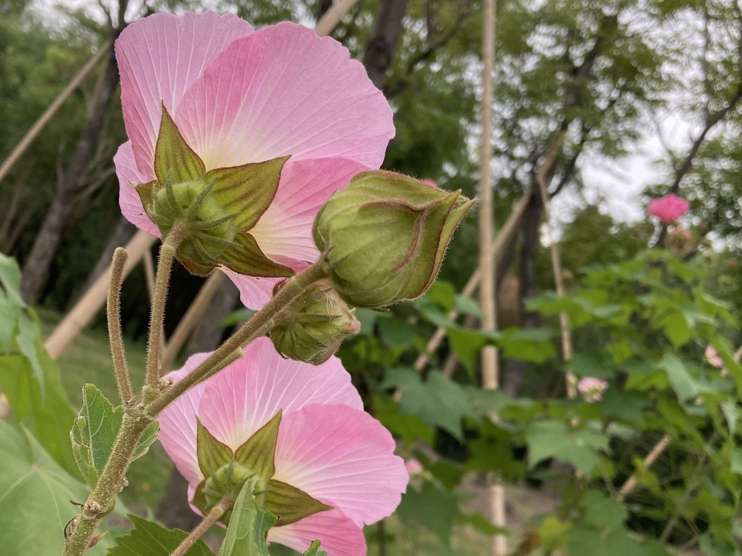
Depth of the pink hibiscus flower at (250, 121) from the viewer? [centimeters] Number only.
30.4
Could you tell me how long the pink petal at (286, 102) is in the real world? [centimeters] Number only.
7.1
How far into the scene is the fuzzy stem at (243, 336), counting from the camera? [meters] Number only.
0.279
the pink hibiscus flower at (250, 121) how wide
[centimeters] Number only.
9.5
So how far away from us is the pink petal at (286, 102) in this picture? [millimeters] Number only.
300
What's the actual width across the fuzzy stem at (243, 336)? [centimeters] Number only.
0.5
